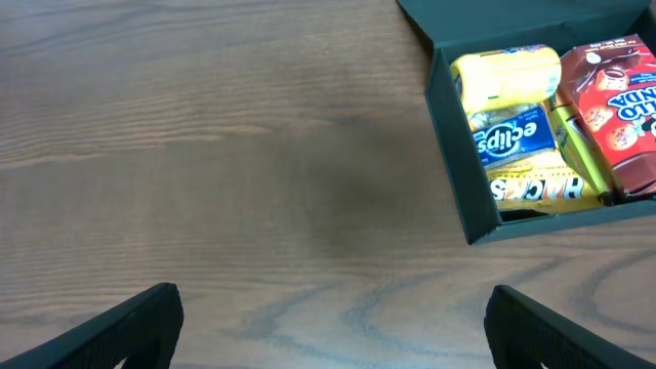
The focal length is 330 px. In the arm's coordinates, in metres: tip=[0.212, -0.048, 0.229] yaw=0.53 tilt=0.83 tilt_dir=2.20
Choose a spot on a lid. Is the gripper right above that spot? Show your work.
Lid: at (452, 19)
Where the gripper would land: (357, 310)
Offset right in the image: about 0.108 m
Offset up in the image: about 0.285 m
Image right, in the arm's axes = (cos(yaw), sin(yaw)) = (cos(0.53), sin(0.53)) = (0.863, 0.506)
Image up, in the arm's axes = (-sin(yaw), cos(yaw)) = (-0.506, 0.863)
Move = offset right * image right + offset up * image up = 0.108 * (0.863, 0.506) + 0.285 * (-0.506, 0.863) = (-0.051, 0.301) m
New position = tip + move = (0.212, -0.048) + (-0.051, 0.301) = (0.161, 0.253) m
Distance to move = sqrt((-0.051)^2 + 0.301^2) = 0.305 m
Lined up (within 0.02 m)? 0.305 >= 0.02, so no
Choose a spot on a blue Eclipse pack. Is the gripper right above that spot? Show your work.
Blue Eclipse pack: at (514, 139)
Where the gripper would land: (357, 310)
Offset right in the image: about 0.153 m
Offset up in the image: about 0.152 m
Image right, in the arm's axes = (cos(yaw), sin(yaw)) = (cos(0.53), sin(0.53)) = (0.863, 0.506)
Image up, in the arm's axes = (-sin(yaw), cos(yaw)) = (-0.506, 0.863)
Move = offset right * image right + offset up * image up = 0.153 * (0.863, 0.506) + 0.152 * (-0.506, 0.863) = (0.055, 0.209) m
New position = tip + move = (0.212, -0.048) + (0.055, 0.209) = (0.267, 0.161) m
Distance to move = sqrt(0.055^2 + 0.209^2) = 0.216 m
Lined up (within 0.02 m)? 0.216 >= 0.02, so no
